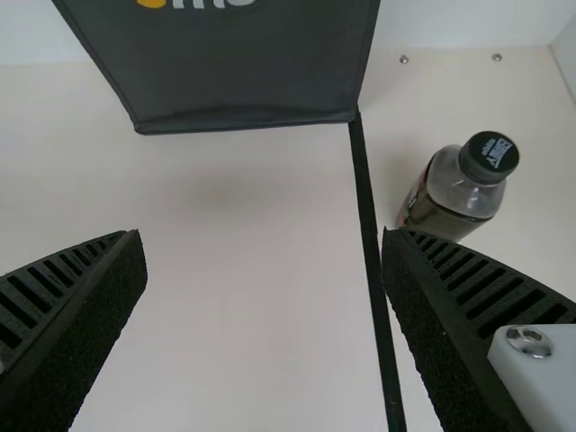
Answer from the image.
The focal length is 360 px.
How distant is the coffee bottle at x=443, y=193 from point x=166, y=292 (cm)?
29.8 centimetres.
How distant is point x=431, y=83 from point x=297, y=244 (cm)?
31.0 centimetres.
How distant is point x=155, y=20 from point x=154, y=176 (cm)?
18.8 centimetres.
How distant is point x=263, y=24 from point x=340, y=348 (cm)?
32.5 centimetres.
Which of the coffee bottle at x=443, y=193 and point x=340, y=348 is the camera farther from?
Point x=340, y=348.
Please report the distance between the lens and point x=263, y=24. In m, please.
0.326 metres.
